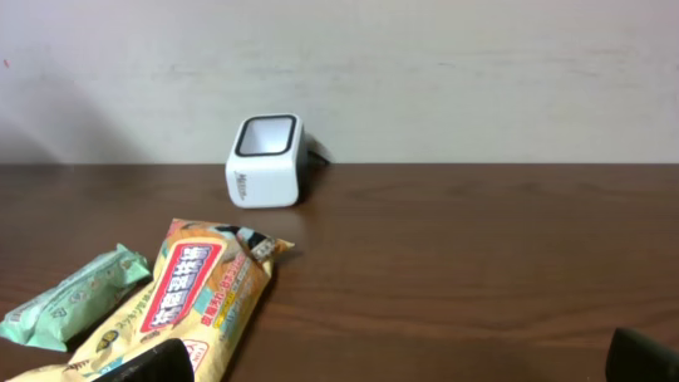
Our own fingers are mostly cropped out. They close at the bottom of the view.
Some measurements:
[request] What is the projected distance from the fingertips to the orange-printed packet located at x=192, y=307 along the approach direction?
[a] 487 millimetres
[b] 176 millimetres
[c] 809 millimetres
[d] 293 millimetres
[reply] b
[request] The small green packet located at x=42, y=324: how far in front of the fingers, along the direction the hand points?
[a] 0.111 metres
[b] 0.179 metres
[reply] b
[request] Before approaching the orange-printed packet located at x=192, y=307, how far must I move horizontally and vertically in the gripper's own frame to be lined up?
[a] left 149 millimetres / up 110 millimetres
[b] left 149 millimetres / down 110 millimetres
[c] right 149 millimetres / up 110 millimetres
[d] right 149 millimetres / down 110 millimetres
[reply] b
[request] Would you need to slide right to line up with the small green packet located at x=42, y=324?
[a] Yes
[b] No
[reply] b
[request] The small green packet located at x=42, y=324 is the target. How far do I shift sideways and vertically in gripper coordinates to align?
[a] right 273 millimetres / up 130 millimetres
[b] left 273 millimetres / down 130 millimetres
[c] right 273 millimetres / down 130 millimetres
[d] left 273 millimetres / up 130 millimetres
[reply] b
